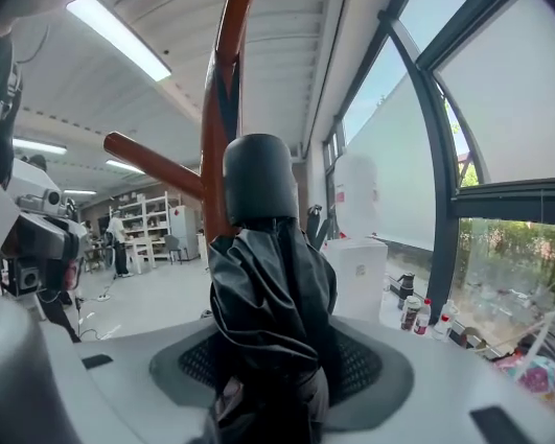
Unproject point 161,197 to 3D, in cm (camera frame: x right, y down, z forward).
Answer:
(-332.6, -74.4, 399.2)

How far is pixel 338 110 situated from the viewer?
6.769 ft

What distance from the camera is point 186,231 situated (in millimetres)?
3893

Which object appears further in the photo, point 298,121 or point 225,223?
point 298,121

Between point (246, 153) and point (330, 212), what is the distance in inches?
124.13

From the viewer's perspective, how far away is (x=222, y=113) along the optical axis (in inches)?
4.52

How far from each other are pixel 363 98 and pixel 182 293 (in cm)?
356.2

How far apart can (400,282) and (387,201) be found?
748 millimetres

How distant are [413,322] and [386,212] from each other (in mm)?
1002

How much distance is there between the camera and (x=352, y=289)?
749 mm

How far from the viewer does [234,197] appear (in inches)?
3.96

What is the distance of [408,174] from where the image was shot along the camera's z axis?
95.4 centimetres

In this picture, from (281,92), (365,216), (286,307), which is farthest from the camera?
(281,92)

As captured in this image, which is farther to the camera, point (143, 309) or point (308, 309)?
point (143, 309)

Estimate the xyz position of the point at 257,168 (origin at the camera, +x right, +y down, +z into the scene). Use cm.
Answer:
(-1.2, -3.3, 9.7)

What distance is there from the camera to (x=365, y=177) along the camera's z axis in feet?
2.546

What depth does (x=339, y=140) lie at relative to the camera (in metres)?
2.222

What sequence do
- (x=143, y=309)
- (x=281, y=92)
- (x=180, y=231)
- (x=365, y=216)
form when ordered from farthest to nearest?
1. (x=180, y=231)
2. (x=281, y=92)
3. (x=143, y=309)
4. (x=365, y=216)

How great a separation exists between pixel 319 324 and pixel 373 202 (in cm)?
86.8

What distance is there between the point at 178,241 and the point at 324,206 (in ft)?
11.496

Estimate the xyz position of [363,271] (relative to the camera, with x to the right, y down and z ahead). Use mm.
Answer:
(453, 254, 744)

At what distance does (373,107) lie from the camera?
1.299 m

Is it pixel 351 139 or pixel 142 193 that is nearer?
pixel 351 139
